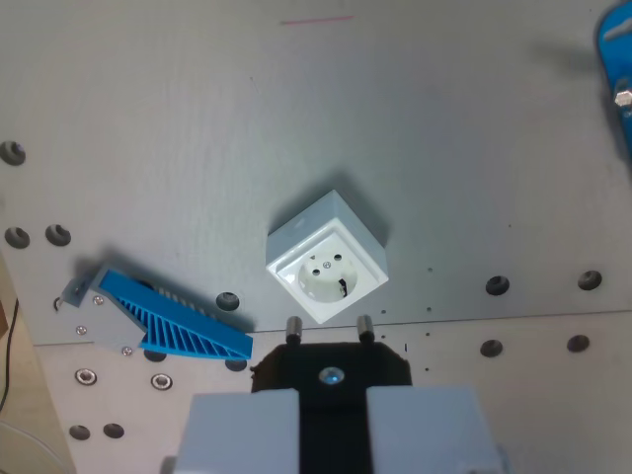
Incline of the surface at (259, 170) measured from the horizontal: 0 degrees
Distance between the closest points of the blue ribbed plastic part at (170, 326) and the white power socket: 6.8 centimetres
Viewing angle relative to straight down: 28 degrees
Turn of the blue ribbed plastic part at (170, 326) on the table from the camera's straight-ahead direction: 61 degrees
